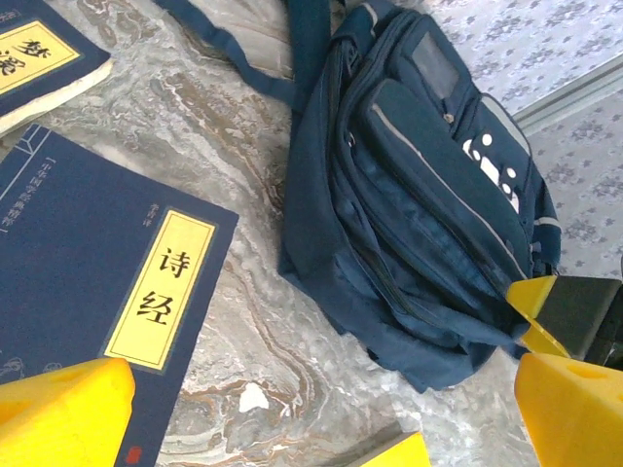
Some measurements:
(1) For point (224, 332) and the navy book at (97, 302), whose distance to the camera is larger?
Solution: That would be point (224, 332).
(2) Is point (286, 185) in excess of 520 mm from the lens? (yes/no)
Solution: no
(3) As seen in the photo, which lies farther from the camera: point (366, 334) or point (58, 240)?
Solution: Point (366, 334) is more distant.
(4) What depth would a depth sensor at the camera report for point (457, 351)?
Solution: Looks like 314 mm.
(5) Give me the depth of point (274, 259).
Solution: The camera is 299 mm from point (274, 259).
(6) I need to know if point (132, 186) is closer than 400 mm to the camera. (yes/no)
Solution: yes
